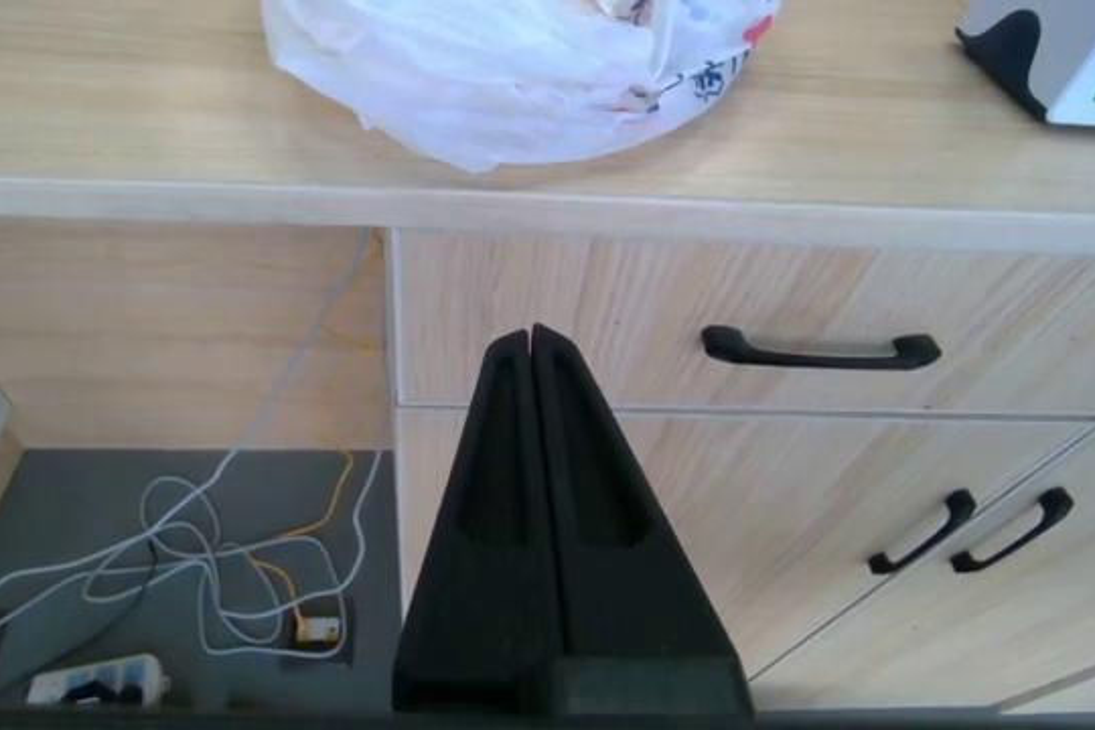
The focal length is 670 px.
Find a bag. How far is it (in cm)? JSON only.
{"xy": [505, 69], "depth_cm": 25.6}
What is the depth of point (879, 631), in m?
0.701
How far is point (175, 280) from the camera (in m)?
0.918
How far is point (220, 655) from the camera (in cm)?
102.3
